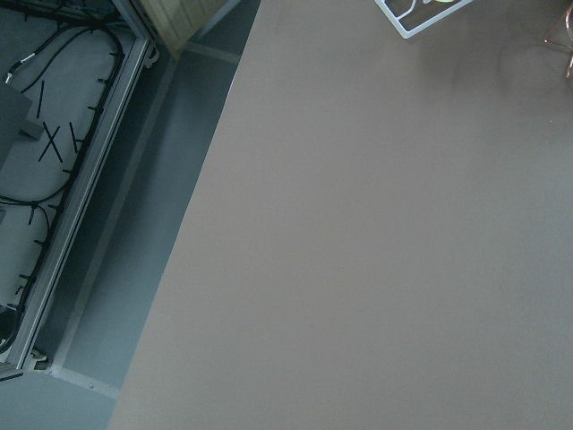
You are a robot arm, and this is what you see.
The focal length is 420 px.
Input: Estimate how far from the lens point (199, 287) is.
(A) 106 cm
(B) 220 cm
(C) 51 cm
Output: (C)
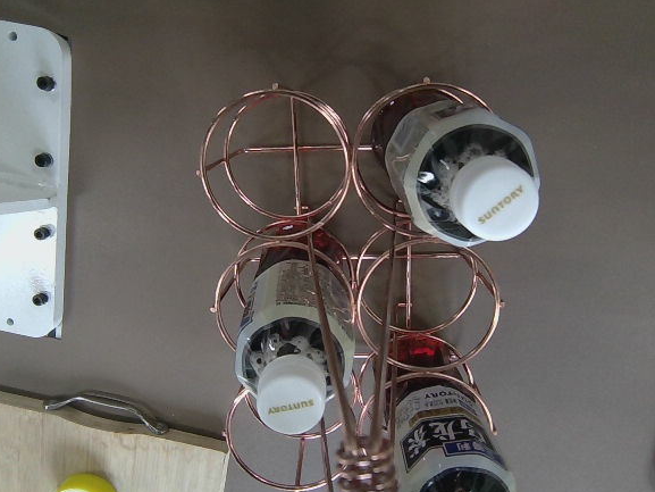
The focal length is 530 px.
Input: Estimate how far from the lens point (489, 470) is.
(A) 28 cm
(B) 13 cm
(C) 62 cm
Output: (A)
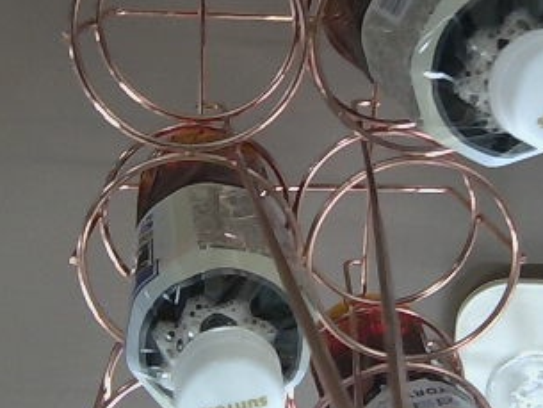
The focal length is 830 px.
Input: Estimate how far from the lens point (280, 95) is.
(A) 17 cm
(B) 52 cm
(C) 30 cm
Output: (B)
